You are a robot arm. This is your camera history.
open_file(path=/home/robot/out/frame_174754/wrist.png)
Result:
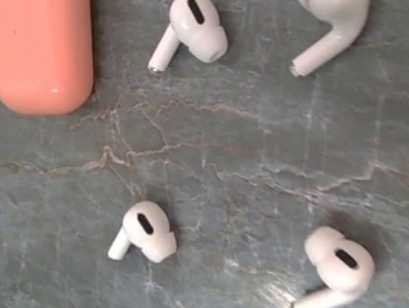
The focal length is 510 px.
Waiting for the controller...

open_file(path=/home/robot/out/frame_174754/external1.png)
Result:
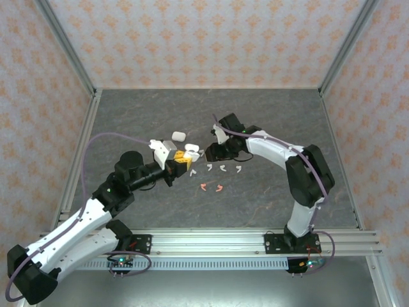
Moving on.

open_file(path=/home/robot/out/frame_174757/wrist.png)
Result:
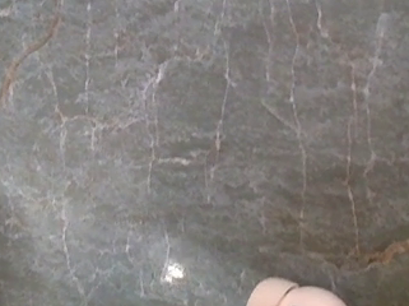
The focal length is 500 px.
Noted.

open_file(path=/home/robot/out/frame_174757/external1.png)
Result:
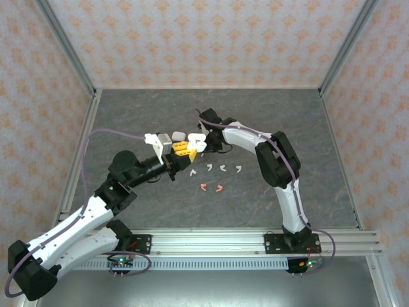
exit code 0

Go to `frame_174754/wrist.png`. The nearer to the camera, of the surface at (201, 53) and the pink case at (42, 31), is the surface at (201, 53).
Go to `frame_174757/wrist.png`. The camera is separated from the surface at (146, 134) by 0.116 m.
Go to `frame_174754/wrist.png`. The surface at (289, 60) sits 0.157 m from the camera.
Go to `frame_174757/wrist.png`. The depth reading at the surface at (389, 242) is 0.093 m.
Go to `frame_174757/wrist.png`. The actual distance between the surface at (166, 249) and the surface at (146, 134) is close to 0.027 m.
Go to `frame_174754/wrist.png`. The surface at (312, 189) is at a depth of 0.155 m.
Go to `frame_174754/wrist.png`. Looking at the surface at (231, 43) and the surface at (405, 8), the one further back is the surface at (231, 43).
